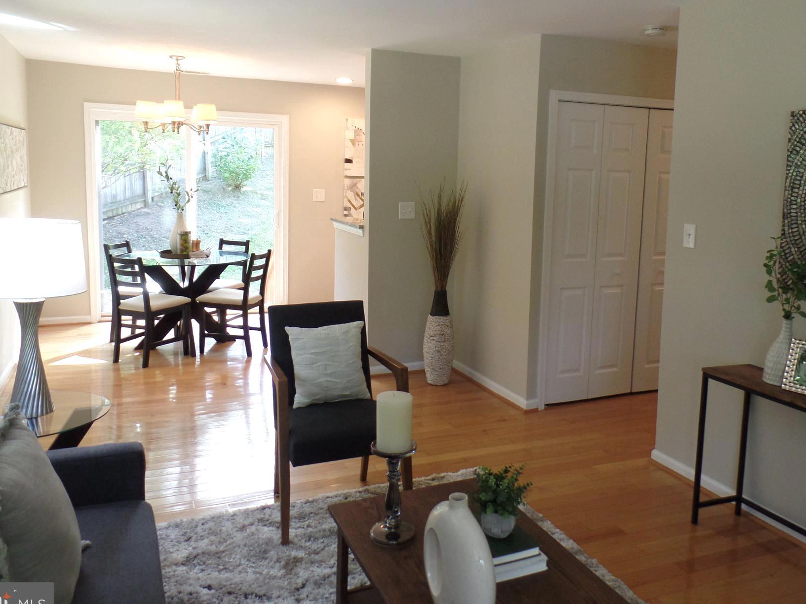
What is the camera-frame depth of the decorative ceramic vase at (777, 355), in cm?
279.8
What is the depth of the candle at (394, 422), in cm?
197.1
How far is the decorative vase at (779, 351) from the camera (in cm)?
279.8
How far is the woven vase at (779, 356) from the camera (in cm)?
279.8
